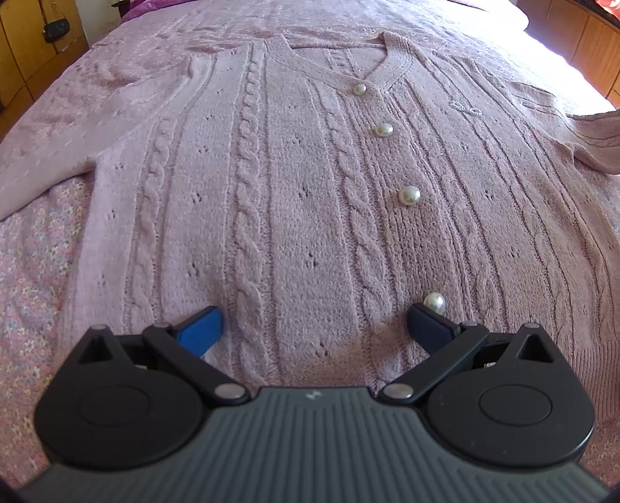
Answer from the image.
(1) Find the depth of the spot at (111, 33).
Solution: 692 millimetres
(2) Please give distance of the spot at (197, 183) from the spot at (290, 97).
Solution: 123 millimetres
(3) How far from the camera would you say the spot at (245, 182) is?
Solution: 188 millimetres
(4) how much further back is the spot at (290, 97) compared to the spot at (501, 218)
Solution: 68 millimetres
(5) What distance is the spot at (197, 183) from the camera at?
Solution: 189 millimetres
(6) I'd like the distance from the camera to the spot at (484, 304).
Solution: 144 millimetres
